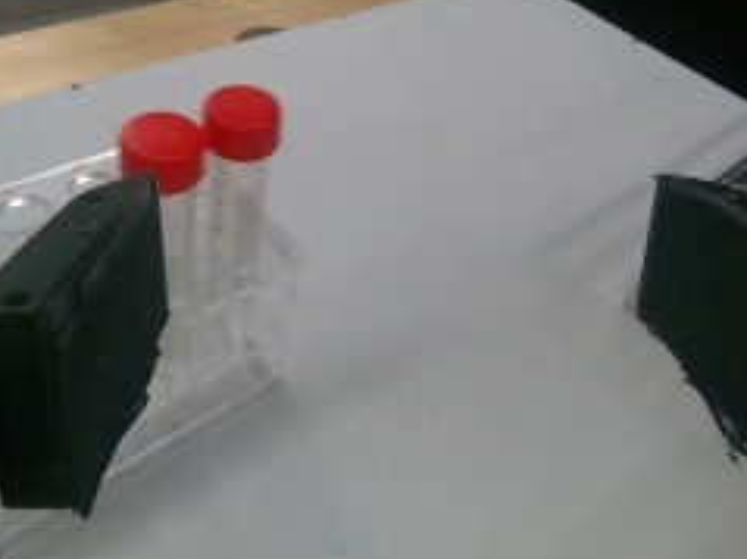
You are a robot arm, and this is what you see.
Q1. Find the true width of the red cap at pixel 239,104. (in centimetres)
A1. 1.8 cm.

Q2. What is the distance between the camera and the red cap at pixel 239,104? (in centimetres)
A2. 17.9 cm.

